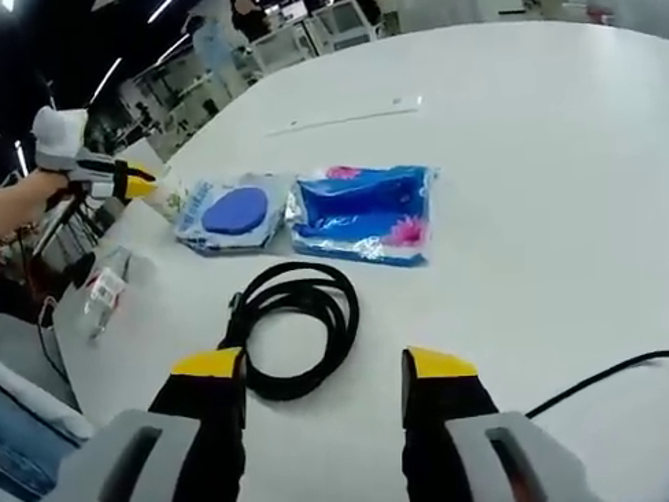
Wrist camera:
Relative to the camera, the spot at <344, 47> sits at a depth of 218.3 centimeters.
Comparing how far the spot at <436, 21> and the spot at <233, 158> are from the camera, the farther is the spot at <436, 21>.
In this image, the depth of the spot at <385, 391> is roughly 16.2 centimeters.
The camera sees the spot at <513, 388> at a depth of 13.0 centimeters.
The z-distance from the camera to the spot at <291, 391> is 17.4 centimeters.
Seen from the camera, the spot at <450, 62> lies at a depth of 43.8 centimeters.
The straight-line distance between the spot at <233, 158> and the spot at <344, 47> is 240.7 centimeters.
